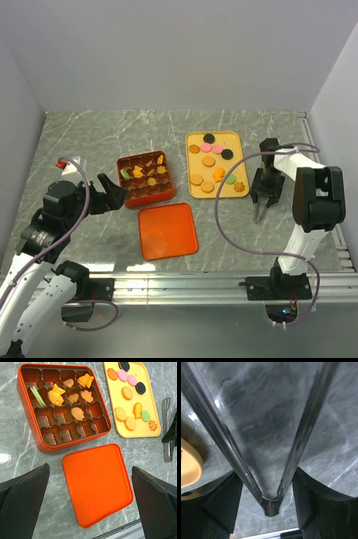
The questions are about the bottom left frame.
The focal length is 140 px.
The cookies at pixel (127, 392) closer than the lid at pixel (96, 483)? No
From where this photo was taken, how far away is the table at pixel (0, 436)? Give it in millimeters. Depth: 304 mm.
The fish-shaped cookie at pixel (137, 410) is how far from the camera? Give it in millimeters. Depth: 497 mm.
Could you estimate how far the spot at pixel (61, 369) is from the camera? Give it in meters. About 0.339 m from the camera.
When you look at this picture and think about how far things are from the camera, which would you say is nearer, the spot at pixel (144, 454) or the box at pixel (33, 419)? Looks like the box at pixel (33, 419).
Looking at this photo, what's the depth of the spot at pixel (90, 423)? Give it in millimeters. The spot at pixel (90, 423) sits about 369 mm away.
